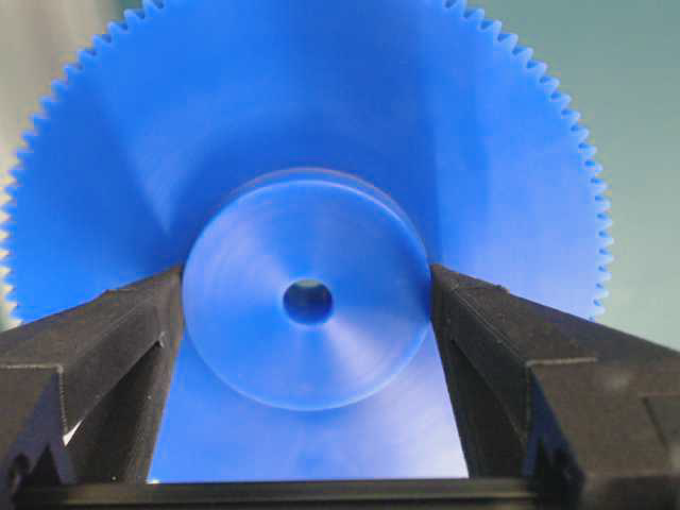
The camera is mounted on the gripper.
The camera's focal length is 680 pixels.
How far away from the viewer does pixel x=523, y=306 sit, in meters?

About 0.124 meters from the camera.

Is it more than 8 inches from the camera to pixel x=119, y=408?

No.

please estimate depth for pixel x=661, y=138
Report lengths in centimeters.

Close to 27.2 centimeters.

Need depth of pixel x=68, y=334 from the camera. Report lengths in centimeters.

It's 11.5 centimeters away.

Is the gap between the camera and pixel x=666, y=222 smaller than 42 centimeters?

Yes.

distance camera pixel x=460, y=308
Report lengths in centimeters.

I'd say 13.1 centimeters.

